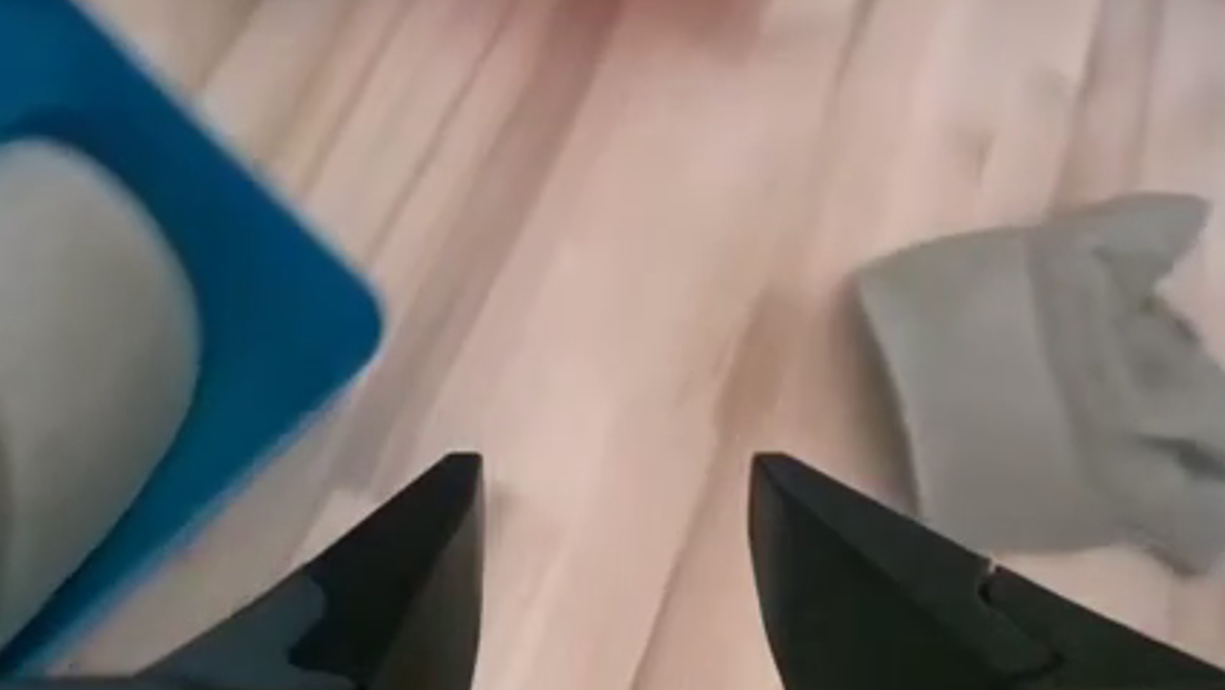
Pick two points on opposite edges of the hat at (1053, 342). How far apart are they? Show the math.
Real size ≈ 15.2 cm
Opposite edges: (1027, 228), (1100, 545)
Size in pixels = √((1100 − 1027)² + (545 − 228)²) = 325 px
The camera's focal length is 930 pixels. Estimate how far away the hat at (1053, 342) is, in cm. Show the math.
Depth = focal length × real size / size in pixels = 930 × 15.2 / 325 = 43.5 cm
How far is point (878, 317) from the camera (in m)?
0.412
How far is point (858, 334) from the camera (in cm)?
44.0
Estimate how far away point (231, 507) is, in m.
0.344
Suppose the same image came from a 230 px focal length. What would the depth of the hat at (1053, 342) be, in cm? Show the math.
Depth = focal length × real size / size in pixels = 230 × 15.2 / 325 = 10.8 cm
